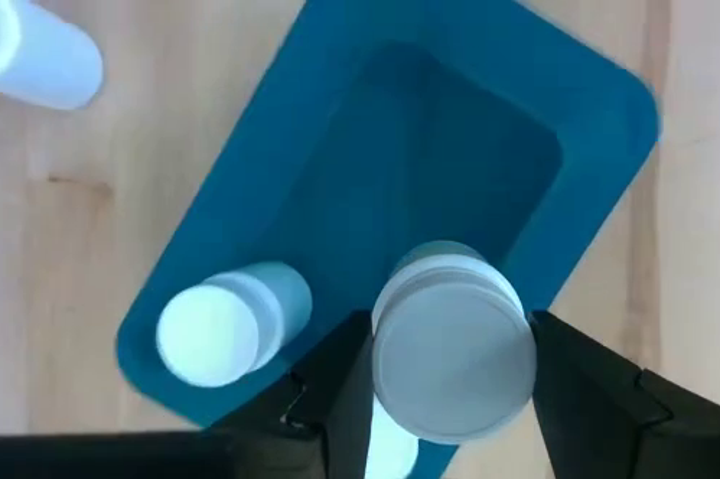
To slide the round cap near (208, 326) away from the white bottle near (29, 56), which way do I push it, left or right, from the camera's view?
(A) right
(B) left
(A)
If my eyes are on the round cap near (208, 326) and I'm where the camera is, should I glance left or right to spot the white bottle near (29, 56)?
(A) right
(B) left
(B)
